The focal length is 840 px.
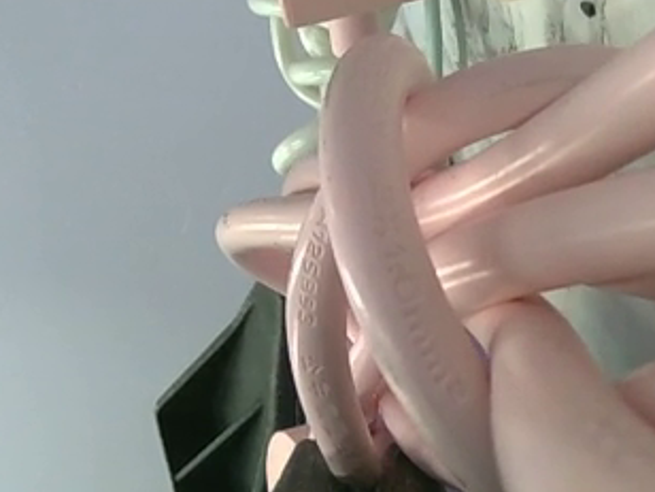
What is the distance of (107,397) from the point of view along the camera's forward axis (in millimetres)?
766

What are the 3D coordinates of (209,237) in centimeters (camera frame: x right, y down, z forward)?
(-10.2, -0.6, 74.8)

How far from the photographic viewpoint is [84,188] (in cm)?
75.1

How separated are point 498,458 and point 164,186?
2.262 ft

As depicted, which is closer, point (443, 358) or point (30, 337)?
point (443, 358)

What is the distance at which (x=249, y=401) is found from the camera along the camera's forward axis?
0.746 ft

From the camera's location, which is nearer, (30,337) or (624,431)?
(624,431)

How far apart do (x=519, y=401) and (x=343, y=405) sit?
38mm

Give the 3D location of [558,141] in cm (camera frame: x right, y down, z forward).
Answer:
(2.4, -1.1, 8.5)

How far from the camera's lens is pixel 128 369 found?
76.2 centimetres

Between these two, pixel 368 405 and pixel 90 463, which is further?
pixel 90 463

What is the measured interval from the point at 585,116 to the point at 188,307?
69.2cm

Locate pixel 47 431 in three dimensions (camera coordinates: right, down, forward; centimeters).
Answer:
(-25.4, 16.9, 77.1)

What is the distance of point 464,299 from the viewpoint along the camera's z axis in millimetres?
93

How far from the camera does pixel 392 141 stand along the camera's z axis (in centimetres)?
9.2

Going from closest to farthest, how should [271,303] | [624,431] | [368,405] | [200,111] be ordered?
[624,431] < [368,405] < [271,303] < [200,111]

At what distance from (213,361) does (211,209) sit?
1.703 feet

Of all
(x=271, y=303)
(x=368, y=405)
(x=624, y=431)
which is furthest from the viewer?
(x=271, y=303)

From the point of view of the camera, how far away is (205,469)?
239mm

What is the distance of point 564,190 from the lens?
8.5 centimetres

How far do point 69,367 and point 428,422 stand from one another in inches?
28.62

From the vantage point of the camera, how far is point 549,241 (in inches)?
3.19

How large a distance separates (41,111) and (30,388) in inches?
9.55
